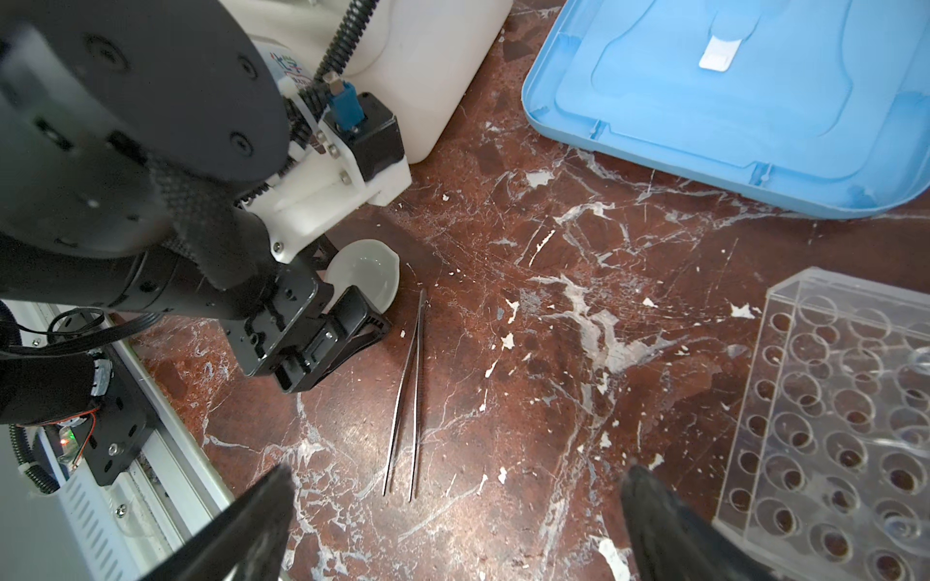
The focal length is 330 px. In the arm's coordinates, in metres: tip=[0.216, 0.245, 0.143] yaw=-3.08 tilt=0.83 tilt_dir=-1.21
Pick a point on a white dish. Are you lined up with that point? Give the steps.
White dish: pixel (369, 267)
Spot straight below the gripper: (512, 438)
Offset right in the image ~ -0.103 m
Offset up in the image ~ 0.120 m
Image right, in the arm's axes = (cos(yaw), sin(yaw)) = (cos(-3.08), sin(-3.08)) = (-0.998, -0.062)
Image up, in the arm's axes = (-sin(yaw), cos(yaw)) = (0.062, -0.998)
Move = offset right * image right + offset up * image up = -0.103 * (-0.998, -0.062) + 0.120 * (0.062, -0.998) = (0.110, -0.113) m
Target = tip + move = (0.216, 0.245) + (0.110, -0.113) = (0.326, 0.132) m
Distance to move = sqrt(0.110**2 + (-0.113)**2) = 0.158 m
Lined up (within 0.02 m)? 0.158 >= 0.02, so no
